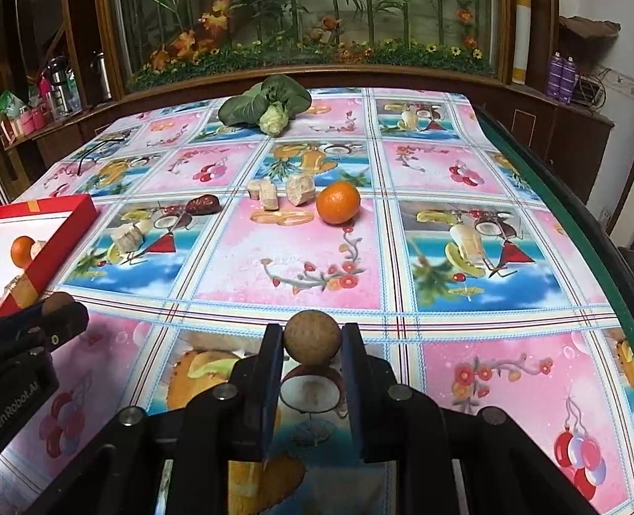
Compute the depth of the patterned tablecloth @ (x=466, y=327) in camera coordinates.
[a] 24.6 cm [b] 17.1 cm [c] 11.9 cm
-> b
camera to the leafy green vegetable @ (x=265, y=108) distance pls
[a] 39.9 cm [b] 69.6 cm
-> a
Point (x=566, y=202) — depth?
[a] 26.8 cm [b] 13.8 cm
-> a
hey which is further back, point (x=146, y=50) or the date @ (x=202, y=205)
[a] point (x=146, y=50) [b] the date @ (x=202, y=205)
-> a
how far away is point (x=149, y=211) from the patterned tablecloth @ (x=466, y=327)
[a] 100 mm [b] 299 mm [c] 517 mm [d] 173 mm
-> b
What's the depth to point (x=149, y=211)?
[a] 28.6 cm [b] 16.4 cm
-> a
